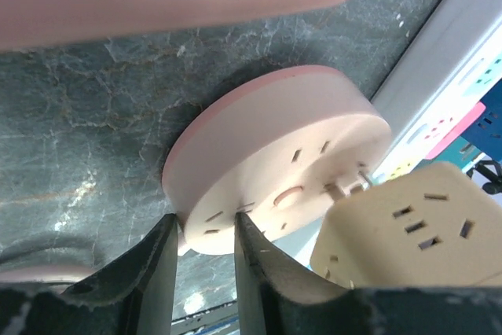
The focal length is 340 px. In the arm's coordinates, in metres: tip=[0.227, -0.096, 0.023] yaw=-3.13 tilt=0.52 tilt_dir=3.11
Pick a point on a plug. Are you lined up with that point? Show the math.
Plug: pixel (419, 228)
Where the gripper would land: (203, 217)
Offset right in the picture ≈ 0.060 m
Offset up in the picture ≈ 0.018 m, after correcting for the viewing angle (in raw pixels, the point is below the landing spot)
Picture right, in the arm's axes = (cos(yaw), sin(yaw)) = (cos(-3.13), sin(-3.13)) = (-1.000, -0.012)
Picture up, in the arm's axes = (-sin(yaw), cos(yaw)) = (0.012, -1.000)
Move = offset right · picture right + offset up · picture up = 0.060 · (-1.000, -0.012) + 0.018 · (0.012, -1.000) = (-0.060, -0.019) m
Target = tip + move = (0.227, -0.096) + (-0.060, -0.019) = (0.167, -0.115) m
Distance to move = √((-0.060)² + (-0.019)²) = 0.063 m
Lined up (within 0.02 m)? 0.063 ≥ 0.02, so no
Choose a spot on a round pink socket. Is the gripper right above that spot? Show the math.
Round pink socket: pixel (278, 143)
Where the gripper would land: (203, 217)
Offset right in the picture ≈ 0.024 m
Offset up in the picture ≈ 0.043 m
Picture right, in the arm's axes = (cos(yaw), sin(yaw)) = (cos(-3.13), sin(-3.13)) = (-1.000, -0.012)
Picture up, in the arm's axes = (-sin(yaw), cos(yaw)) = (0.012, -1.000)
Move = offset right · picture right + offset up · picture up = 0.024 · (-1.000, -0.012) + 0.043 · (0.012, -1.000) = (-0.023, -0.043) m
Target = tip + move = (0.227, -0.096) + (-0.023, -0.043) = (0.204, -0.139) m
Distance to move = √((-0.023)² + (-0.043)²) = 0.049 m
Lined up (within 0.02 m)? 0.049 ≥ 0.02, so no
